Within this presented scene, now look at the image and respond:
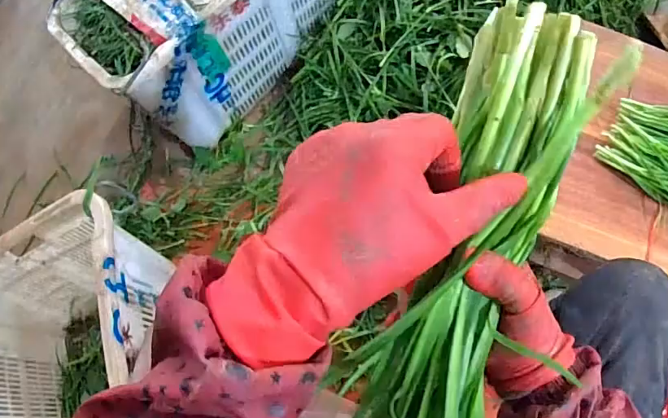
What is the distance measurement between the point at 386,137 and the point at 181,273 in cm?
11.2

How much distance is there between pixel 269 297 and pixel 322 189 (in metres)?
0.052

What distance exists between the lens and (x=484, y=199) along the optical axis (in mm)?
235

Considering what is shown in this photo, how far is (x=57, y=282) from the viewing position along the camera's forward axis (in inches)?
35.77

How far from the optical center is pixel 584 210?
1.911 feet

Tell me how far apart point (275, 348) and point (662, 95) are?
703 millimetres

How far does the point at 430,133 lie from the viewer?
23.1 cm

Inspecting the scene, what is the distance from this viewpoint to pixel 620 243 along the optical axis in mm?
563

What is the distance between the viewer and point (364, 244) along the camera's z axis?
214 mm

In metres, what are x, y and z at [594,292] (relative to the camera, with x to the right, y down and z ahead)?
(0.246, 0.076, 0.424)

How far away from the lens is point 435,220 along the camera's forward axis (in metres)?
0.221

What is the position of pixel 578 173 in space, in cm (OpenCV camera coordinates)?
(31.3, -5.3, 59.4)

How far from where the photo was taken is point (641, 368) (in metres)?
0.370

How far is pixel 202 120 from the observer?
100.7cm

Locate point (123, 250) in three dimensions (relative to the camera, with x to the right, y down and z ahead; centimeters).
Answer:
(-32.6, 4.9, 71.6)
